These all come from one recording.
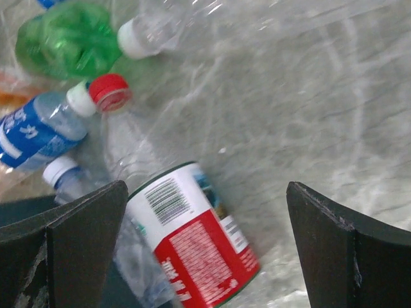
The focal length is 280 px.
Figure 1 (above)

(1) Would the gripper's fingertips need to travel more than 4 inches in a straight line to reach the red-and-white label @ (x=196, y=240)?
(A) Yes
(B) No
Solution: (B)
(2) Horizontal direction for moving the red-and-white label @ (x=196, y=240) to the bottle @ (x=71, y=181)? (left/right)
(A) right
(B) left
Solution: (B)
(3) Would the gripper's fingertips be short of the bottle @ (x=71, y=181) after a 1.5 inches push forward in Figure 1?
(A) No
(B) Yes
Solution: (B)
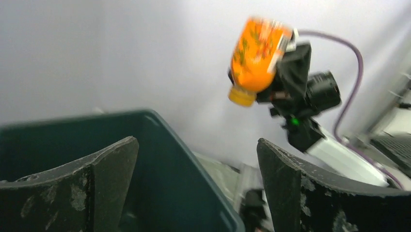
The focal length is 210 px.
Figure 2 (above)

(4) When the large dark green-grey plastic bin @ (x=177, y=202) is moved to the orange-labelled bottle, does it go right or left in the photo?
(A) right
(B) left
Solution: (A)
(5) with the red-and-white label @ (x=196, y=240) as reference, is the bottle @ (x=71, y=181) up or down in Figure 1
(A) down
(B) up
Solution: (B)
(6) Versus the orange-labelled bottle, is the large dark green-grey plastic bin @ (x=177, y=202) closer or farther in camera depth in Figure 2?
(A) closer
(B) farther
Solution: (B)
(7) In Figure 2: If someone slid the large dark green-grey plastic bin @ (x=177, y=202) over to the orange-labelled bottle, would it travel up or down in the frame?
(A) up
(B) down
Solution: (A)
